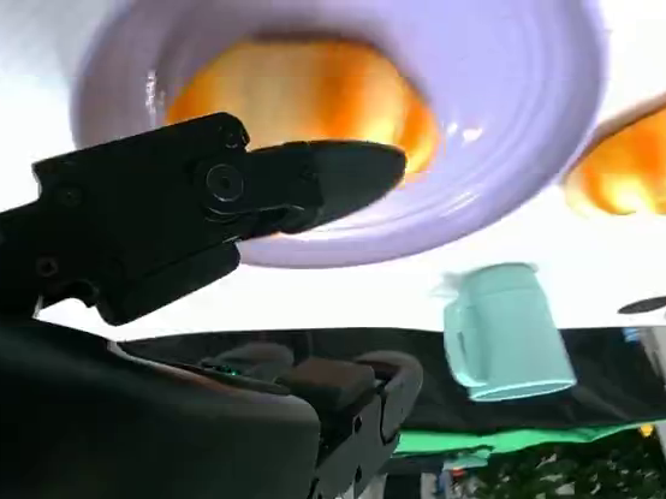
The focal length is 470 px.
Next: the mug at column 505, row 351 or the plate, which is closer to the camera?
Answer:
The plate is the nearer one.
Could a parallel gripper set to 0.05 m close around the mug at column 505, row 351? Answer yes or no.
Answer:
No
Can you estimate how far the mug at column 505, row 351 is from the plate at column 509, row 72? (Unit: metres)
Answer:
About 0.214 m.
